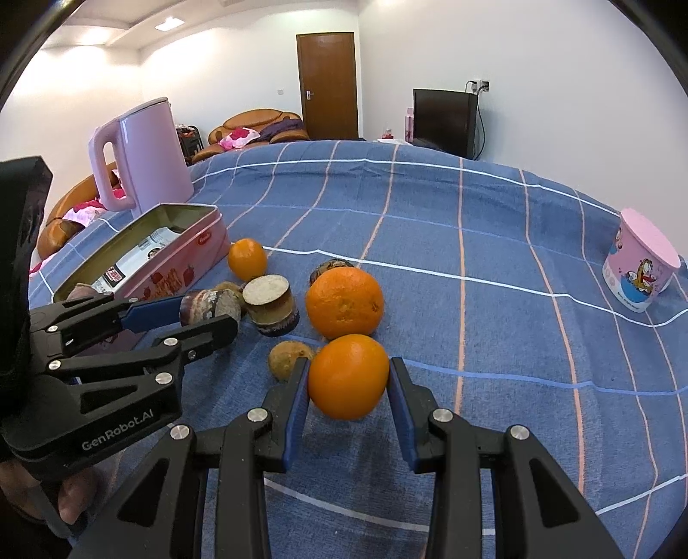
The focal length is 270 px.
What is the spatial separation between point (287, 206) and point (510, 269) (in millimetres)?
270

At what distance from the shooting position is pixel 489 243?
0.803 feet

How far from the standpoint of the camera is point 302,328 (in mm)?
177

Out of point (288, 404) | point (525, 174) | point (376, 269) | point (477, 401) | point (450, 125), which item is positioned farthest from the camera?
point (450, 125)

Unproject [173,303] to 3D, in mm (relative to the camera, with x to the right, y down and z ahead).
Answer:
(-111, 5, 144)

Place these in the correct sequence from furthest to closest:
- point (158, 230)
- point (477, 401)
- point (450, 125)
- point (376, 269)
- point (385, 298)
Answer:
point (450, 125) > point (158, 230) > point (376, 269) > point (385, 298) > point (477, 401)

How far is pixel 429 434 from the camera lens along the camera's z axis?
6.9 centimetres

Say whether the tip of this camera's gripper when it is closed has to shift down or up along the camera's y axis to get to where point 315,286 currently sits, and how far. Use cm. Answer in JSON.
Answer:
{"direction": "up", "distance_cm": 4.2}

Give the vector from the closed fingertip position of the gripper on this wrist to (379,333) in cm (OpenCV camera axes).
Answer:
(2.0, -1.2, 4.1)

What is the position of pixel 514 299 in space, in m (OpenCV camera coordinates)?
(0.137, 0.003, 0.184)

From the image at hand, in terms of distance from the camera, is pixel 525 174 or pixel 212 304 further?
pixel 525 174

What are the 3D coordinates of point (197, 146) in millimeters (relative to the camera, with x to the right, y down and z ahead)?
(-2221, -2219, 2996)

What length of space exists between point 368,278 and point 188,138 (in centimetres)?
415.7

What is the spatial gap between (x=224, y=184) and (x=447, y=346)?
1.399ft

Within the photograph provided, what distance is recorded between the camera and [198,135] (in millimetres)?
2971

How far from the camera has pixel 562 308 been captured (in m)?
0.17

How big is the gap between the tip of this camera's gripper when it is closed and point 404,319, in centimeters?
6.5

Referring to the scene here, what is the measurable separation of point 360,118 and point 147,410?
179.42 inches

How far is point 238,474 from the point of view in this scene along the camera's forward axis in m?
0.05

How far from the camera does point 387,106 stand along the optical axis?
2.49m

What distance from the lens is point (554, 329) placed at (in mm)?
157

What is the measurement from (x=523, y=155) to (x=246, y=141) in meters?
2.99

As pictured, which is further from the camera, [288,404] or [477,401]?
[477,401]

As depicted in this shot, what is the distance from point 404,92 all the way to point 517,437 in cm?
288.1

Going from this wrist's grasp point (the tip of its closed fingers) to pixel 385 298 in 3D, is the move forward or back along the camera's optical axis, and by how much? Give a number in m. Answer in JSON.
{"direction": "forward", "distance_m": 0.065}

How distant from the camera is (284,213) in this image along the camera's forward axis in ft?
1.01

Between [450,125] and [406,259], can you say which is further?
[450,125]
